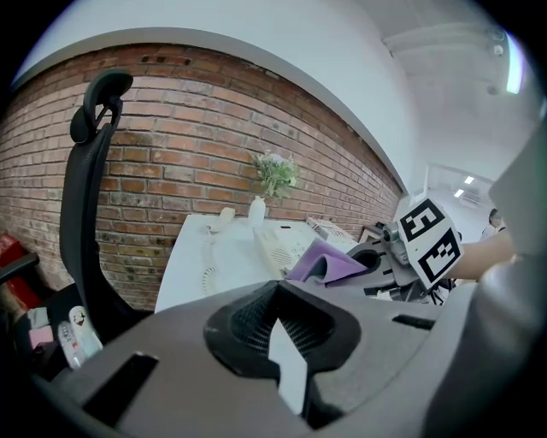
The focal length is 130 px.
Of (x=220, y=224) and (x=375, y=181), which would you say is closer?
(x=220, y=224)

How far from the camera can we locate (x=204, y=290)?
0.620ft

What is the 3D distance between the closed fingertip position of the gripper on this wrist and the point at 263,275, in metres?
0.181

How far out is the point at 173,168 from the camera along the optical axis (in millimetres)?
403

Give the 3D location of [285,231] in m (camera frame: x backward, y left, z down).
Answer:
(-0.373, -0.030, 0.038)

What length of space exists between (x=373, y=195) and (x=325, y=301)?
4.975 ft

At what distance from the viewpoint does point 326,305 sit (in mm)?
61

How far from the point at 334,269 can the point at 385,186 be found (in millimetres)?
1728

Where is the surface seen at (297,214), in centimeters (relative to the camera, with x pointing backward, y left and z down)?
(-75.6, -13.7, -2.3)

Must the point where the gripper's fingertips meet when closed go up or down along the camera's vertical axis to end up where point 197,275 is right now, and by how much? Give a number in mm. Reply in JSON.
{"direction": "down", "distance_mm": 57}

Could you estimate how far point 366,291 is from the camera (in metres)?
0.140

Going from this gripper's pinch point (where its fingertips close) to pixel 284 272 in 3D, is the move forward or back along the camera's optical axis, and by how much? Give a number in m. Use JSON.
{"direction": "forward", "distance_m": 0.135}

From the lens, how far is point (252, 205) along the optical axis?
48.8cm

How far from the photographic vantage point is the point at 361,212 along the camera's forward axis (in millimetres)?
1137

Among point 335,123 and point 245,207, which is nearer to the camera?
point 245,207

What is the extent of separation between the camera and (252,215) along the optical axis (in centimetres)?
49.3

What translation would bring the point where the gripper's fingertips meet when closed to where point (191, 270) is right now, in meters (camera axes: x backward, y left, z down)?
(-0.113, 0.176, 0.052)

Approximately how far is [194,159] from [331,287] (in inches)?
22.72

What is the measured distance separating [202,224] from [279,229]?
27.8cm

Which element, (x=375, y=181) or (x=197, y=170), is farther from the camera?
(x=375, y=181)

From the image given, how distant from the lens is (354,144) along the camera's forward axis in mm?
787

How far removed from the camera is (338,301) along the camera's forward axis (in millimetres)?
64

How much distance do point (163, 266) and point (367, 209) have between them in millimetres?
1686

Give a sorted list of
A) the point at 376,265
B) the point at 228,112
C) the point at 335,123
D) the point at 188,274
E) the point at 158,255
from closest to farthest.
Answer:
the point at 376,265 < the point at 188,274 < the point at 228,112 < the point at 158,255 < the point at 335,123

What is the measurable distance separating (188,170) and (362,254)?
1.946 ft

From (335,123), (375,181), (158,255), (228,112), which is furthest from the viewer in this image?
(375,181)

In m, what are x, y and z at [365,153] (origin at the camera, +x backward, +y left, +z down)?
(-0.883, -0.756, -0.540)
